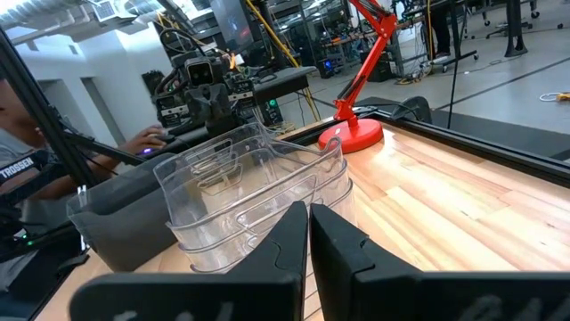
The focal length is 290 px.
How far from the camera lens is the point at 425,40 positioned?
13.229ft

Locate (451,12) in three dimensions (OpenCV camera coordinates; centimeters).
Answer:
(216.6, -192.5, 368.8)

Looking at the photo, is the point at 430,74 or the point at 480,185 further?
the point at 430,74

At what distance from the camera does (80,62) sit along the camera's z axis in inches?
181.01

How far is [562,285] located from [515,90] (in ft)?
11.199

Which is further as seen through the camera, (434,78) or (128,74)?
(128,74)

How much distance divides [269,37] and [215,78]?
37.16 inches

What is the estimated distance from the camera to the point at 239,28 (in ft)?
3.606

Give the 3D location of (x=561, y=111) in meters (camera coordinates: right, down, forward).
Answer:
(1.979, -0.360, 2.037)

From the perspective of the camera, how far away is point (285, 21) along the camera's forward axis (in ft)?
15.726

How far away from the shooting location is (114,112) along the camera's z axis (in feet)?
16.422

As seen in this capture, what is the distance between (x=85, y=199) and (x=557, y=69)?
3836mm

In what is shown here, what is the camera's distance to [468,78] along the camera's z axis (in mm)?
3342

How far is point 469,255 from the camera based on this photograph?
0.283m

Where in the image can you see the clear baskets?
(258,193)

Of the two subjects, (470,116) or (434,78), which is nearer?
(470,116)

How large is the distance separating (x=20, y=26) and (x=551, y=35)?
23.428ft

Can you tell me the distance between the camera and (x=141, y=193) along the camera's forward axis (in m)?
0.560
